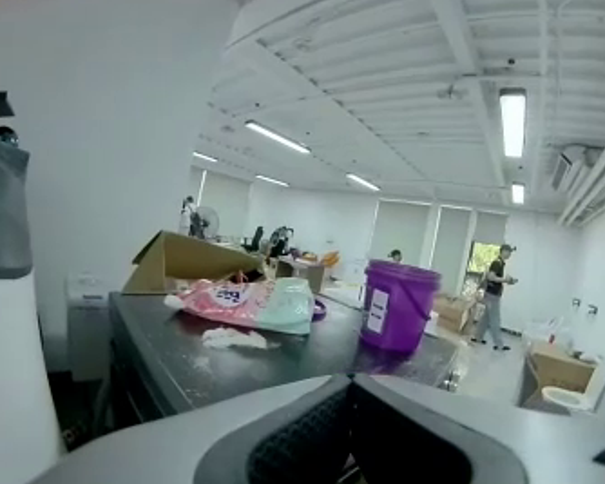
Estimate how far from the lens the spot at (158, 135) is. 132.5 centimeters
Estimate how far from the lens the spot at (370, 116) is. 302.0 centimeters
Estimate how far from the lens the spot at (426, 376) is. 39.7 centimeters
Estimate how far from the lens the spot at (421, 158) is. 371.6 centimeters
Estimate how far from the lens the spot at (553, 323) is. 307.6 centimeters
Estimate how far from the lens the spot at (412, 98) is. 238.5 centimeters
